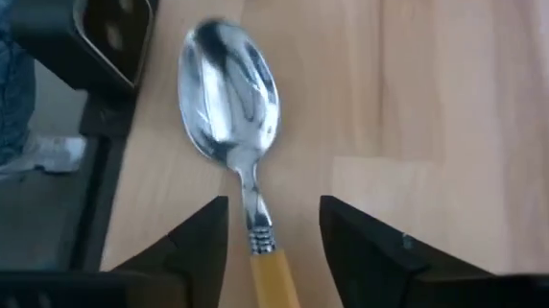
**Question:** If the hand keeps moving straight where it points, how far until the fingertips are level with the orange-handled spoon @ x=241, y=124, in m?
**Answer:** 0.030

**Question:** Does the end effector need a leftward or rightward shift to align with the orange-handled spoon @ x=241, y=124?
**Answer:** left

